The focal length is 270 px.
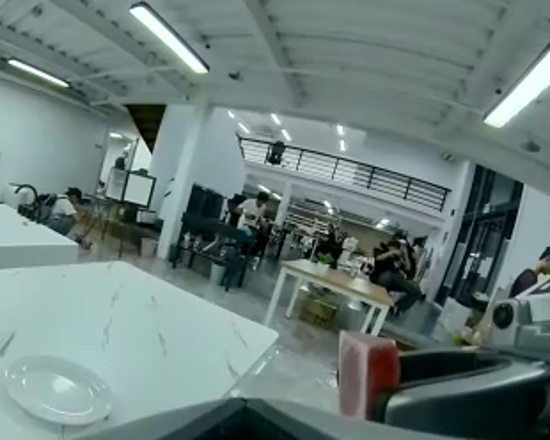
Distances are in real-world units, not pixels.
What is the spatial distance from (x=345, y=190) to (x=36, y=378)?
495.9cm

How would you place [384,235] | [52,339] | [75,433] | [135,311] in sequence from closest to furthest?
[75,433] < [52,339] < [135,311] < [384,235]

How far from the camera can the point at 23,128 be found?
11.951 ft

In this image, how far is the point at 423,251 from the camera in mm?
5350

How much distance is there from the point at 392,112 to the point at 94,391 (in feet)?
12.75

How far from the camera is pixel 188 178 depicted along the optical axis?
414.7 centimetres

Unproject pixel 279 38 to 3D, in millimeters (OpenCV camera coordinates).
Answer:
(80, -1879, 2586)

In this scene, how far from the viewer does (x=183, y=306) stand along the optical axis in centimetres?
76.0

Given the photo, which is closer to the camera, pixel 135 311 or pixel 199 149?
pixel 135 311

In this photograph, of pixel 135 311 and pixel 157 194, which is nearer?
pixel 135 311

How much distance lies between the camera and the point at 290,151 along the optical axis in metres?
4.96

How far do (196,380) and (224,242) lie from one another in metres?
3.42

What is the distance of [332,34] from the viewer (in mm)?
2355

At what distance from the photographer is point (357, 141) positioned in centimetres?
473.9

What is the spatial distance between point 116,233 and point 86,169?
1.73 meters

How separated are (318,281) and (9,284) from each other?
2.03 meters

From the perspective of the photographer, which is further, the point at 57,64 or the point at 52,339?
the point at 57,64

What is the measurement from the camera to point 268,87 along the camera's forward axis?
3720 mm

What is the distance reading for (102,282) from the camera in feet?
2.33

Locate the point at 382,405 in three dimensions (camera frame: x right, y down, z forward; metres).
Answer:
(0.047, 0.076, 0.093)

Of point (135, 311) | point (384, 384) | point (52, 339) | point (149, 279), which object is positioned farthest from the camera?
point (149, 279)

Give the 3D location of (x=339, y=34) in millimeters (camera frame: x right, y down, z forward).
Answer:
(624, -1737, 2323)

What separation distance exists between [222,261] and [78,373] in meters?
3.31
